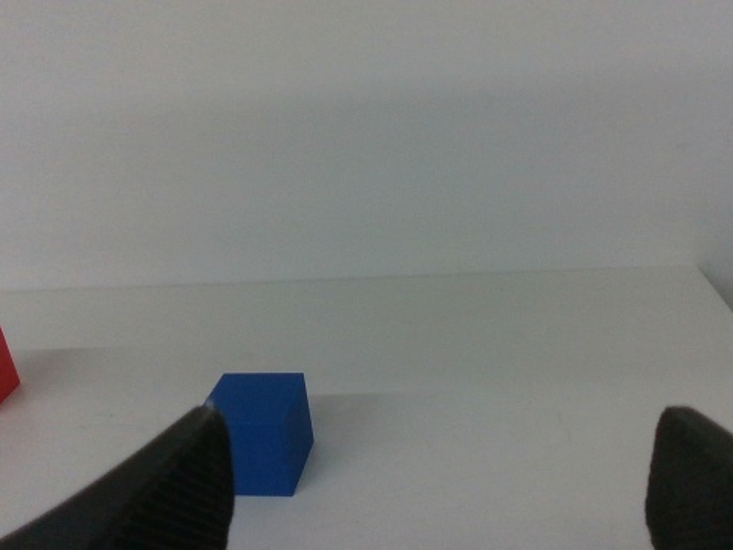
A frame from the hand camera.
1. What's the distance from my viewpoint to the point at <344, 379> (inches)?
19.8in, roughly.
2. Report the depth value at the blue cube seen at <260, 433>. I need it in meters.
Roughly 0.375m from the viewpoint.
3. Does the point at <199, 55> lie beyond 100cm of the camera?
No
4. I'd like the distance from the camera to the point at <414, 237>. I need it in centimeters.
Depth: 64.1cm.
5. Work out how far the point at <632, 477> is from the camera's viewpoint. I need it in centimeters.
38.0cm from the camera.
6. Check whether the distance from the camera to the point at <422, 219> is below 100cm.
Yes
